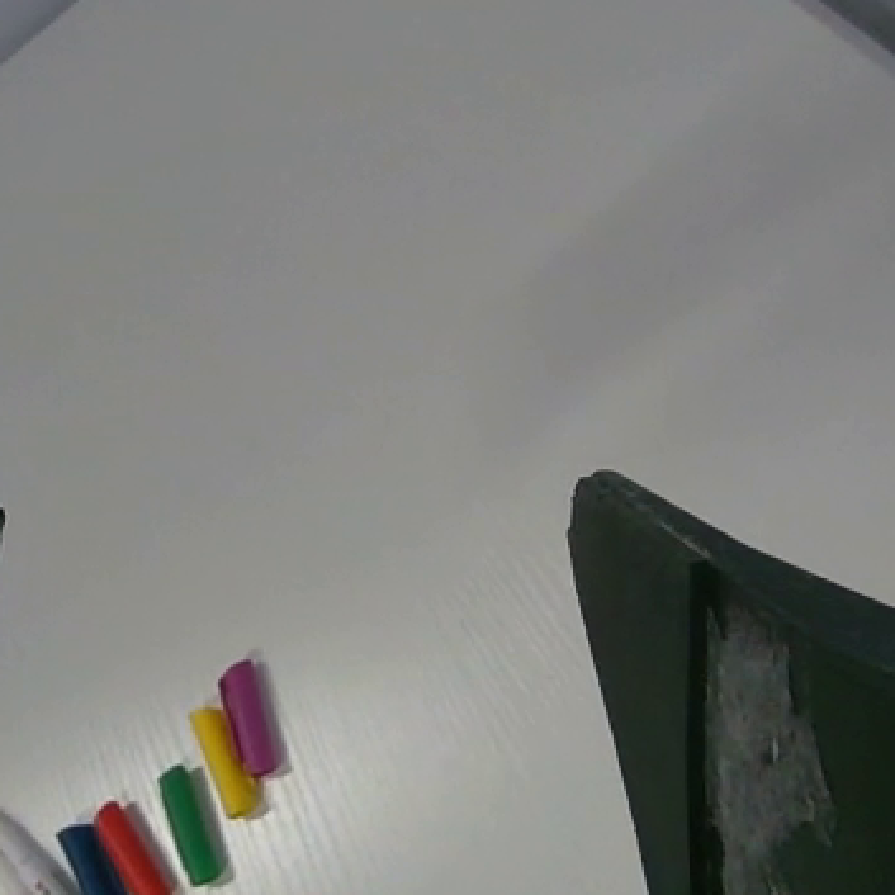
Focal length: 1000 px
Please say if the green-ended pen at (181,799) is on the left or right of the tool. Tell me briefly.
In this image, the green-ended pen at (181,799) sits on the gripper's left.
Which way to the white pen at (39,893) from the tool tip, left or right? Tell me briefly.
From the hand's current position, the white pen at (39,893) is to the left.
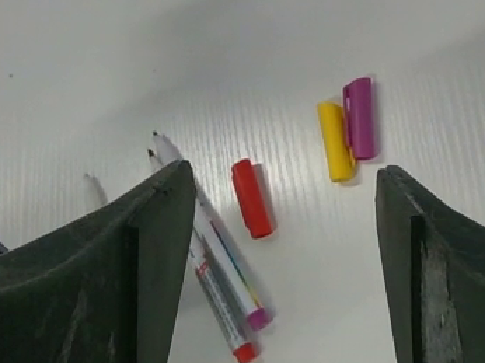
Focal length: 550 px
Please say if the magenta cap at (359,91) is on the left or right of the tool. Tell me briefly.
In this image, the magenta cap at (359,91) sits on the gripper's right.
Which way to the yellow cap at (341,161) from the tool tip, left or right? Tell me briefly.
From the hand's current position, the yellow cap at (341,161) is to the right.
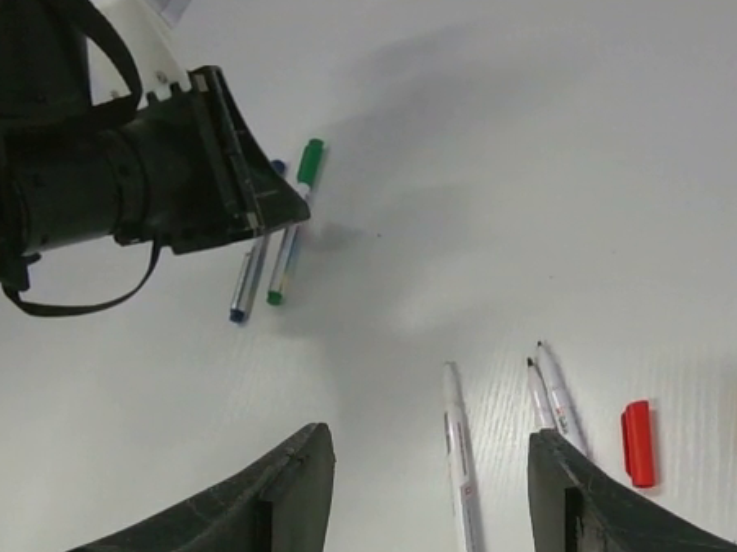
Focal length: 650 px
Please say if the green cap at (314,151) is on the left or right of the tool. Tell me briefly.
In this image, the green cap at (314,151) sits on the gripper's left.
